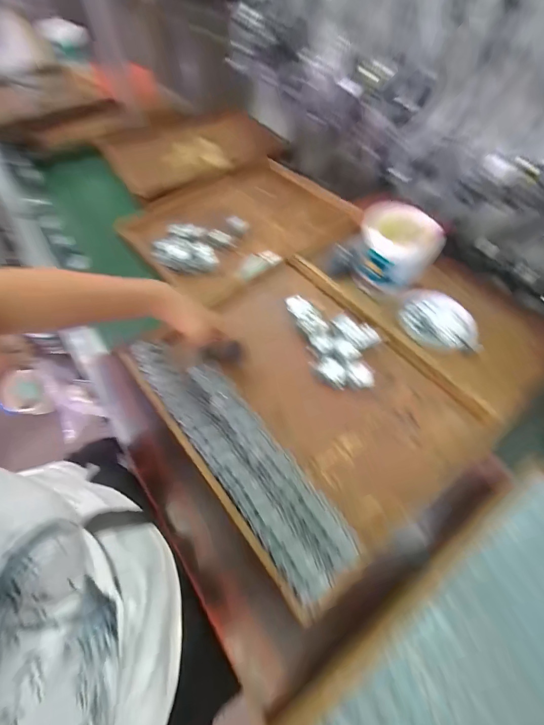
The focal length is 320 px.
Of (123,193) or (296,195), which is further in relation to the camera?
(123,193)

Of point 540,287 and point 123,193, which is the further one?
point 123,193

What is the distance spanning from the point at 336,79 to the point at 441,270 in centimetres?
49.1

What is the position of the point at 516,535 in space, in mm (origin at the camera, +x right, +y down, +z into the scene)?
(307, 218, 401)

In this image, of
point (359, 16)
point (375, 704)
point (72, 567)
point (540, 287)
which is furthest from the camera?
point (540, 287)

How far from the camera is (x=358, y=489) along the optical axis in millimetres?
480

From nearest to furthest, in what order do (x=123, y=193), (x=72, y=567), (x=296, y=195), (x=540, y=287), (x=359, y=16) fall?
(x=72, y=567), (x=359, y=16), (x=296, y=195), (x=540, y=287), (x=123, y=193)

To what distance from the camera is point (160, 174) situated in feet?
3.765

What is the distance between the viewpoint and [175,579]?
395 mm

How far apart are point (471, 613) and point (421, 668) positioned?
0.085 metres

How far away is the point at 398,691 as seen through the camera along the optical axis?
0.341 meters

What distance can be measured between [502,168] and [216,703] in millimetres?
920

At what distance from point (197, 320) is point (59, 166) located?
3.206ft

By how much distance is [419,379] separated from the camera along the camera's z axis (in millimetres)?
529

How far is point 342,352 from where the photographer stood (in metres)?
0.555

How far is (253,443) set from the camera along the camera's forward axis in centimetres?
47.4

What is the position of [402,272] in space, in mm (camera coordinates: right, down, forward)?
(245, -170, 599)

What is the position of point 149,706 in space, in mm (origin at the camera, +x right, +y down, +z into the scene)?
(-124, 346, 321)

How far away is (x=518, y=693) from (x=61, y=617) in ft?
1.422

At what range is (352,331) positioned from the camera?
22.00 inches

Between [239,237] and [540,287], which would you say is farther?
[540,287]

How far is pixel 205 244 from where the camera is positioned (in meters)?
0.767

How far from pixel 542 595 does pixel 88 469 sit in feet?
1.965
